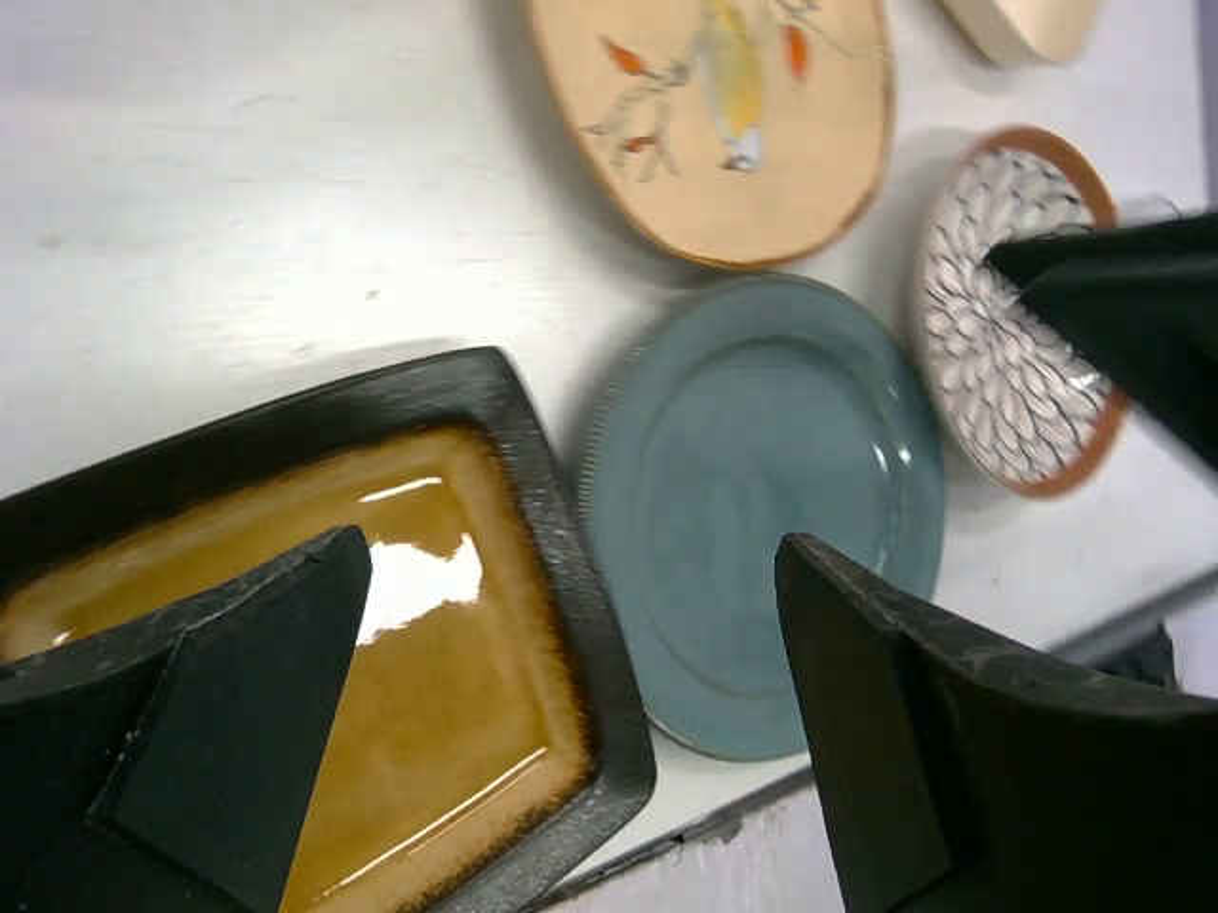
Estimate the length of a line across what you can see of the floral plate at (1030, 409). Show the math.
Real span ≈ 19.9 cm
Edge pixels: (1007, 130), (1029, 496)
Span in pixels = sqrt((1029 - 1007)^2 + (496 - 130)^2) = 367 px
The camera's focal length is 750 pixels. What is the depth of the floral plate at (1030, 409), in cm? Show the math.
Depth = focal length * real span / span in pixels = 750 * 19.9 / 367 = 40.7 cm
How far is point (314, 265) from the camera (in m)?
0.255
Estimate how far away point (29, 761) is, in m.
0.063
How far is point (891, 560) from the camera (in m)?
0.388
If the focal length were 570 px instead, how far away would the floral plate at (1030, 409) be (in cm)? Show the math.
Depth = focal length * real span / span in pixels = 570 * 19.9 / 367 = 30.9 cm
